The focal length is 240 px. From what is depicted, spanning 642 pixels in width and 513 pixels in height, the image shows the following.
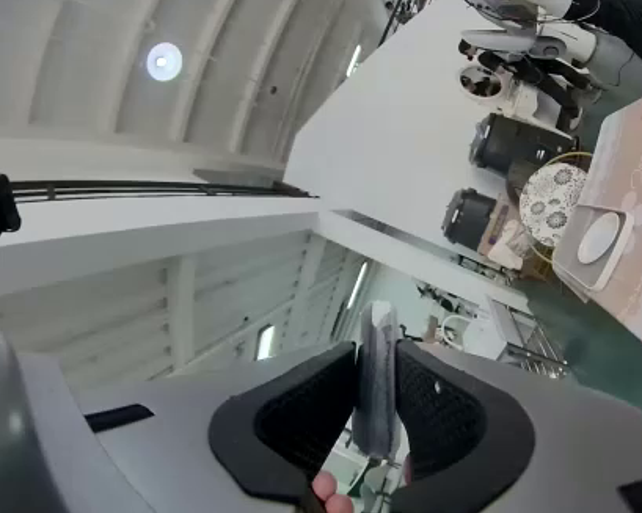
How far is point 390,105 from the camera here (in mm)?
2562

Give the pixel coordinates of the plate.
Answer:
(595, 237)

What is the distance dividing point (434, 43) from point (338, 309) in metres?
4.909

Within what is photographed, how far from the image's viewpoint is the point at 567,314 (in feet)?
3.382

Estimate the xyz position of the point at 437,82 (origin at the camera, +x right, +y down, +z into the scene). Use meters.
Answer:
(1.355, -2.153, 2.212)

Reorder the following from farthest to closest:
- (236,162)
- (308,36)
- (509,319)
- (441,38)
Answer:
1. (308,36)
2. (236,162)
3. (441,38)
4. (509,319)

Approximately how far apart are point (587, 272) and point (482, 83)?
10.125 ft

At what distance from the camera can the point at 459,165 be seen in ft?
7.505

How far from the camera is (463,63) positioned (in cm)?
198.7

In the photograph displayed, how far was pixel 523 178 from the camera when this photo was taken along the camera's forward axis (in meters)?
1.376

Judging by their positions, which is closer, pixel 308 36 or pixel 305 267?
pixel 305 267

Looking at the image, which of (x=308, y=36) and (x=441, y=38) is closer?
(x=441, y=38)

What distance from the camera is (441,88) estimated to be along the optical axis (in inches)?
86.67

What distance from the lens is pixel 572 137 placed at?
124.1 centimetres

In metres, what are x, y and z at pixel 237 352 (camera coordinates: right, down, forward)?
(-0.836, 0.944, 2.319)

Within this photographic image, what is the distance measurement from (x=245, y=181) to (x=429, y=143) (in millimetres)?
3185

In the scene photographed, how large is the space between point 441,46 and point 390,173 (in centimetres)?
188.4

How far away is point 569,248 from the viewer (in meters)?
0.477
